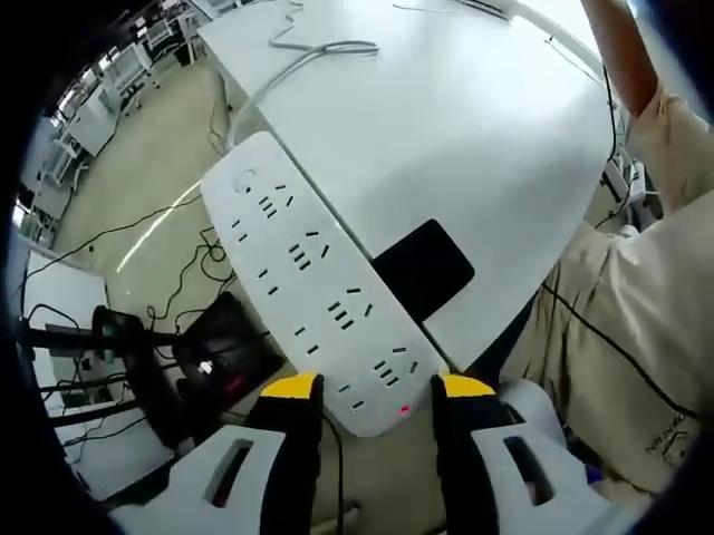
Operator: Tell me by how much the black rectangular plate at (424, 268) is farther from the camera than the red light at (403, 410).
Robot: 30 millimetres
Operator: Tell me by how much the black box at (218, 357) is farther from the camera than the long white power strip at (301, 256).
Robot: 594 millimetres
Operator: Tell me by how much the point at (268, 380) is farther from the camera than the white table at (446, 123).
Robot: 623 millimetres
